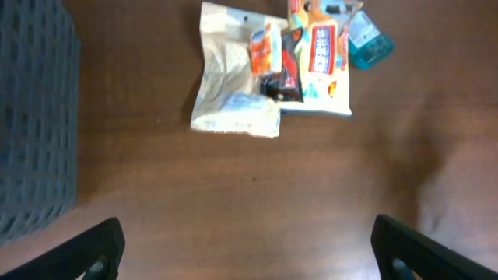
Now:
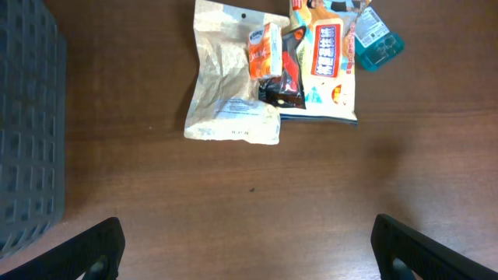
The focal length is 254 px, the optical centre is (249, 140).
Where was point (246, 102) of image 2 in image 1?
[248, 96]
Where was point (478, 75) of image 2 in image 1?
[464, 74]
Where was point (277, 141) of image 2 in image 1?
[277, 134]
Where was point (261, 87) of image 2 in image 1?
[262, 83]
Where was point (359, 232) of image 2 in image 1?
[357, 220]
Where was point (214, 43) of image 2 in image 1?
[218, 43]
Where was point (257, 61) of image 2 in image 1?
[259, 59]
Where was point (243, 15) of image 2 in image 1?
[245, 18]
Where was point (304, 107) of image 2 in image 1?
[302, 101]
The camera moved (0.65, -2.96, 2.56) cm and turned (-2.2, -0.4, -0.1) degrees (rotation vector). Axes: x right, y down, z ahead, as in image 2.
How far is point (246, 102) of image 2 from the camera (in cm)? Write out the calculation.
In image 1: (248, 96)
Lens distortion: small
With the camera's turn undone = (248, 96) rotated by (2.2, 0.4, 0.1) degrees = (250, 86)
Shift in y = 86 − 102 = -16 px
Pixels from centre = 86 − 140 = -54 px
Depth = (focal length × move down − pixels from centre × move ahead) ÷ shift = (254 × (-2.96) − (-54) × 2.56) ÷ (-16) = (-751.84 − (-138.24)) ÷ (-16) = -613.6 ÷ (-16) = 38.4 cm
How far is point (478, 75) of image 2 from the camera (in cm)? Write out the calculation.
In image 1: (464, 74)
Lens distortion: small
With the camera's turn undone = (464, 74) rotated by (2.2, 0.4, 0.1) degrees = (470, 63)
Shift in y = 63 − 75 = -12 px
Pixels from centre = 63 − 140 = -77 px
Depth = (focal length × move down − pixels from centre × move ahead) ÷ shift = (254 × (-2.96) − (-77) × 2.56) ÷ (-12) = (-751.84 − (-197.12)) ÷ (-12) = -554.72 ÷ (-12) = 46.2 cm
